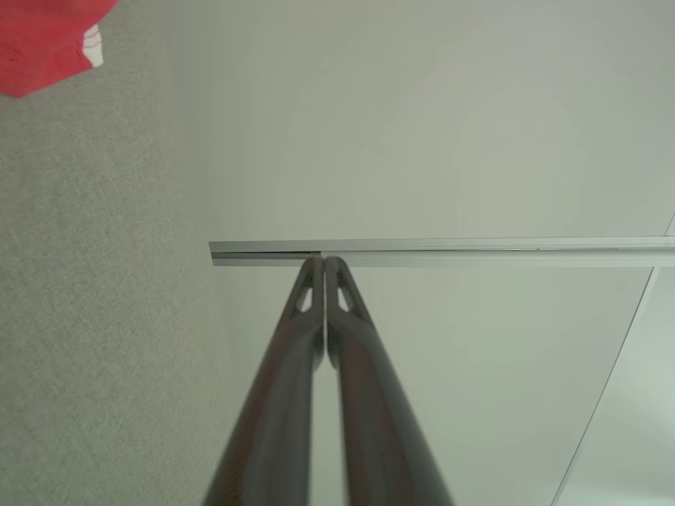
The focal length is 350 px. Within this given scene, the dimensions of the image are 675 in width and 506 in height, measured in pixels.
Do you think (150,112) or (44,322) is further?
(150,112)

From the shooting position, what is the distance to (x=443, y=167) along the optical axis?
0.56m

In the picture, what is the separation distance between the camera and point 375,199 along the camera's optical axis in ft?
1.94

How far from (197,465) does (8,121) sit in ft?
1.10

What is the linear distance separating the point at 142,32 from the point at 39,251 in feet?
0.68

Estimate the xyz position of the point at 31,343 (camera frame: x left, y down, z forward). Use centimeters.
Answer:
(14.8, 4.4, 16.2)

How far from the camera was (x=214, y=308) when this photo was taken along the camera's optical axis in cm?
41.9

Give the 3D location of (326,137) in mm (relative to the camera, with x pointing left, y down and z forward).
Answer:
(17, -185, 548)

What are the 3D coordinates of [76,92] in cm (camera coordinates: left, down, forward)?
(15.2, -9.4, 19.2)

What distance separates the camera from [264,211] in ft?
2.06

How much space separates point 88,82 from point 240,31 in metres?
0.38

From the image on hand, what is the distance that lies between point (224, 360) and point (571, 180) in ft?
1.99

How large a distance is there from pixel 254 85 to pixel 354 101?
0.519 ft

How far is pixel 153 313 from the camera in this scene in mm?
273

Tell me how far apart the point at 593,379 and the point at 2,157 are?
0.96m

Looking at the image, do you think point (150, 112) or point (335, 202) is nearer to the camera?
point (150, 112)

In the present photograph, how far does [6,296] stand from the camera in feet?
0.49

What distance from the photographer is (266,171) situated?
0.59m

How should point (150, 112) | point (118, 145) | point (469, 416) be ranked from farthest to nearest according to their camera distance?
1. point (469, 416)
2. point (150, 112)
3. point (118, 145)

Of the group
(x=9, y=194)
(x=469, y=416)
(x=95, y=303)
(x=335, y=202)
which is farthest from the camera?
(x=469, y=416)

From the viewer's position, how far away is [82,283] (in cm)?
19.5

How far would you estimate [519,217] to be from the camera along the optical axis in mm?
598
